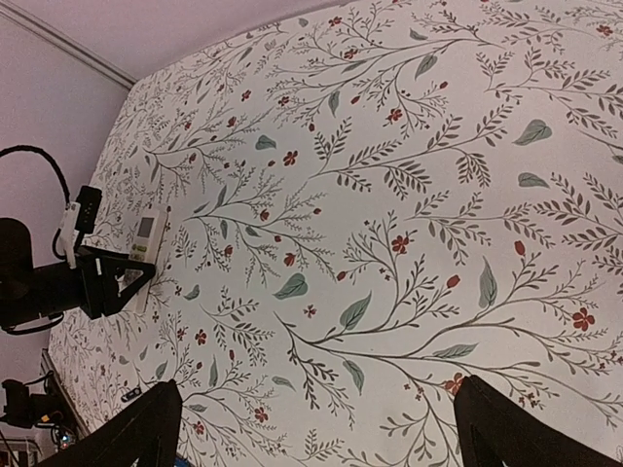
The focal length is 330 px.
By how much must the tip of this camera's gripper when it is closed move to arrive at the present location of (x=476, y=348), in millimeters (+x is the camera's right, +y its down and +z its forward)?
(102, 21, 92)

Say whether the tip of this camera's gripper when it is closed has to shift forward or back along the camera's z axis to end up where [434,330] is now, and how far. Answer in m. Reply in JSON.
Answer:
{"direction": "forward", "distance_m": 0.110}

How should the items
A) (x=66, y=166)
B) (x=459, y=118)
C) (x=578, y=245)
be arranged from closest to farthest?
(x=578, y=245), (x=459, y=118), (x=66, y=166)

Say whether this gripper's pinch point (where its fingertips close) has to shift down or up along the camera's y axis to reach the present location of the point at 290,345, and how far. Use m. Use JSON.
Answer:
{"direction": "down", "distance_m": 0.039}

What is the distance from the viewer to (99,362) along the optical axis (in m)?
0.423

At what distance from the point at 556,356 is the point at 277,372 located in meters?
0.207

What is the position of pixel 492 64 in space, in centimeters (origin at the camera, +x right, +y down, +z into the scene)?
(15.1, -14.2, 22.9)

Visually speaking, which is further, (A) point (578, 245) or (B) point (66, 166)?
(B) point (66, 166)

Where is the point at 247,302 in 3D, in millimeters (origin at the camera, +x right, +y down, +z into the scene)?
(-59, 63, 294)

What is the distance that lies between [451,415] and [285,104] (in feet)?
1.080

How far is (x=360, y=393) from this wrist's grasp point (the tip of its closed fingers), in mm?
141

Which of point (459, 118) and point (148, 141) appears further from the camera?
point (148, 141)

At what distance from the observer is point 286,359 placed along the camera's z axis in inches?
10.05

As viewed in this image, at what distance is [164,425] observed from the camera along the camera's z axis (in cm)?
8.1

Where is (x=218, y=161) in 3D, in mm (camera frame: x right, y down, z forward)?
(-112, -84, 378)

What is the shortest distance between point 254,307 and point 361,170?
0.494 ft

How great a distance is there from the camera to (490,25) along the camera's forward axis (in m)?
0.238

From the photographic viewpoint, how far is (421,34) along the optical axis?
0.904 feet

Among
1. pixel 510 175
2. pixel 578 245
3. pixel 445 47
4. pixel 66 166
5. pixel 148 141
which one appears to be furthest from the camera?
pixel 66 166

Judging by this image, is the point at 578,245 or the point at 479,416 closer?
the point at 479,416

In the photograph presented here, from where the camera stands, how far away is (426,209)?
0.754 ft

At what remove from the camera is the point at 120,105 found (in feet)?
2.416

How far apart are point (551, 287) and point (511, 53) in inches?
7.72

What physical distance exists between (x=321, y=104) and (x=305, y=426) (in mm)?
292

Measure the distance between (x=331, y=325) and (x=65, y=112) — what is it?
80.5 cm

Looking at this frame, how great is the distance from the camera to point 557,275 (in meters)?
0.169

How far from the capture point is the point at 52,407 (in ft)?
1.481
